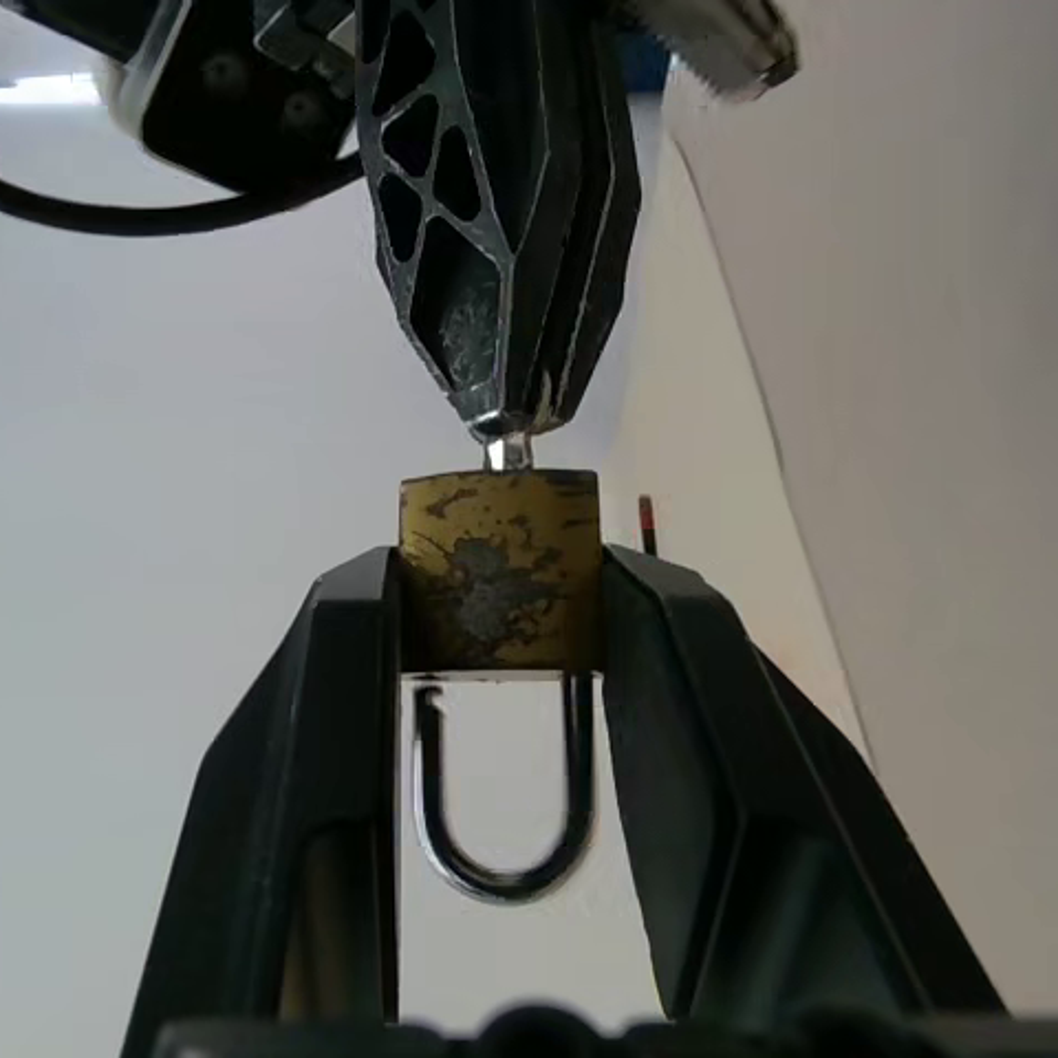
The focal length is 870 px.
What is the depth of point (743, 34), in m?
0.101
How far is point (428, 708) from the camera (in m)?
0.104
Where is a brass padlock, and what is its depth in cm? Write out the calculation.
Location: (497, 569)
Edge pixels: (499, 472), (499, 668)
Size in pixels = 668 - 472 = 196 px
Actual size ≈ 2.1 cm
Distance = focal length × actual size / size in pixels = 870 × 2.1 / 196 = 9.3 cm
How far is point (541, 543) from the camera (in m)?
0.094
